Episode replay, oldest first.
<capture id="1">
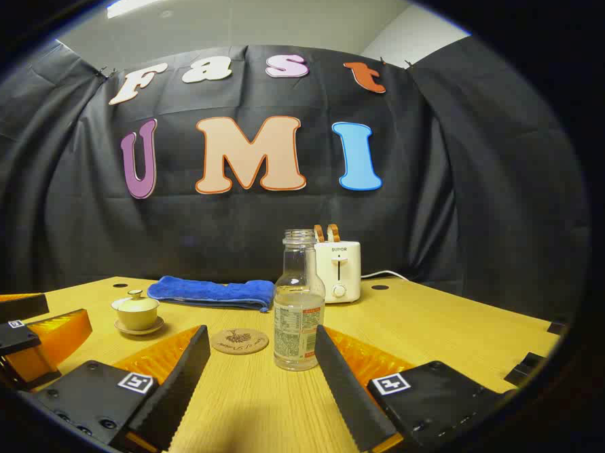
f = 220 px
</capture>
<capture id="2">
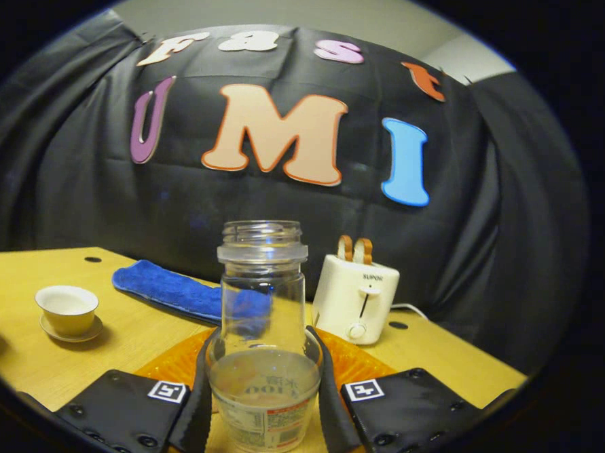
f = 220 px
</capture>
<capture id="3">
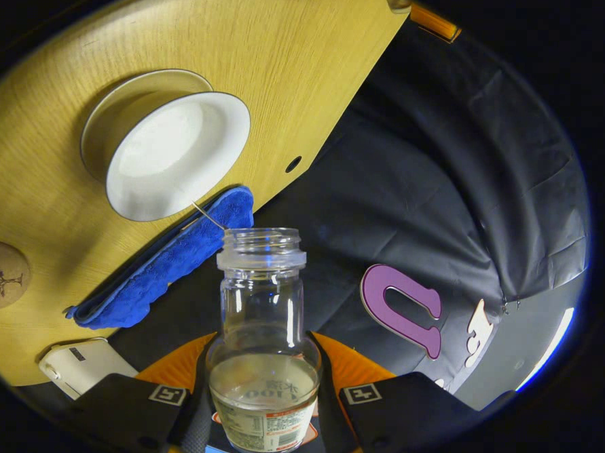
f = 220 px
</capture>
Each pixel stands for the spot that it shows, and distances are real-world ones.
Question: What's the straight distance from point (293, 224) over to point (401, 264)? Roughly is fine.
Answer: 31 centimeters

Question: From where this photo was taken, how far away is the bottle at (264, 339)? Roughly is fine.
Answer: 9 centimeters

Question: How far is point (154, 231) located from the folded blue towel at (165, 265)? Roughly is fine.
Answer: 6 centimeters

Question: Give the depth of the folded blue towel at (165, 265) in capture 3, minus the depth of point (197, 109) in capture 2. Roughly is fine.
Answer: -27 centimeters

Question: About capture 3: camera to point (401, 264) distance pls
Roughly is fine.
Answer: 50 centimeters

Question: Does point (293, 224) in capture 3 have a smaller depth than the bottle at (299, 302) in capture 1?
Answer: nope

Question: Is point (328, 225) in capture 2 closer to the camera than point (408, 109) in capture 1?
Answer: yep

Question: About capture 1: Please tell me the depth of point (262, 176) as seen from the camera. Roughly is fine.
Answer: 76 centimeters

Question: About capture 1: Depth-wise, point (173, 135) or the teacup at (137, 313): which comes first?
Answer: the teacup at (137, 313)

